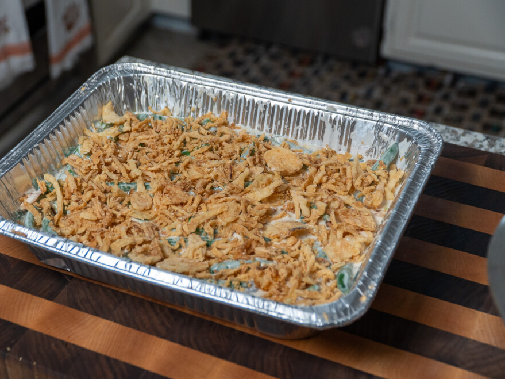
Question: distance the spot at pixel [174, 311] and the green bean seen at [235, 264]
[millimetres]
Answer: 53

Question: Which object has the greater depth, the spot at pixel [71, 142] or the spot at pixel [174, 311]?
Answer: spot at pixel [71, 142]

Question: What's the distance from my viewpoint to the green bean seen at [235, 264]? [millimetres]
Answer: 629

Question: Is distance camera to the spot at pixel [457, 234] smaller than 1300 millimetres?
Answer: yes

Question: Kindly provide the distance between the spot at pixel [457, 234] and the spot at pixel [188, 237]. [millimetres]
Answer: 199

Question: Would you say the spot at pixel [188, 237] lies more than 1200 millimetres from where the camera is?
Answer: no

